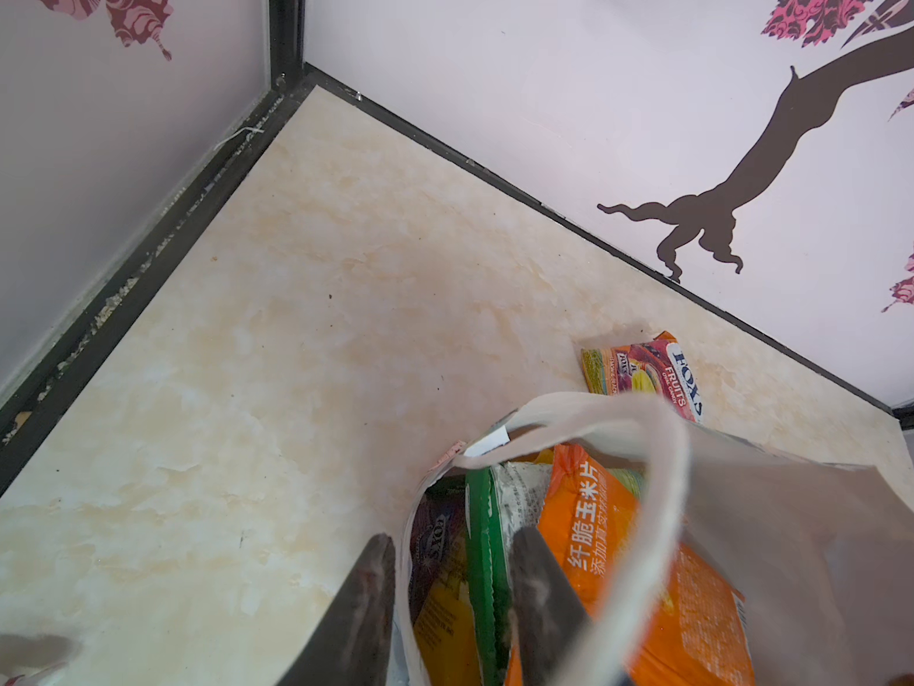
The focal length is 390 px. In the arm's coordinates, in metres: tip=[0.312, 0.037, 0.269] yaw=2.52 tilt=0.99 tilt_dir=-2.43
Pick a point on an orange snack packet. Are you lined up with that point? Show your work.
Orange snack packet: at (692, 662)
Where the gripper would land, going straight down: (336, 557)
Gap right in the picture ≈ 0.126 m
Gap up in the picture ≈ -0.037 m
Picture right, in the arm's axes = (cos(yaw), sin(yaw)) = (cos(2.52), sin(2.52)) = (-0.813, 0.582)
Picture up, in the arm's axes = (-sin(yaw), cos(yaw)) = (-0.582, -0.813)
Move = gap right × picture right + gap up × picture up = 0.126 × (-0.813, 0.582) + (-0.037) × (-0.582, -0.813) = (-0.081, 0.103) m
New position = tip + move = (0.312, 0.037) + (-0.081, 0.103) = (0.231, 0.140) m
Length of the move = √((-0.081)² + 0.103²) = 0.131 m
Lined up (within 0.02 m)? 0.131 ≥ 0.02, so no
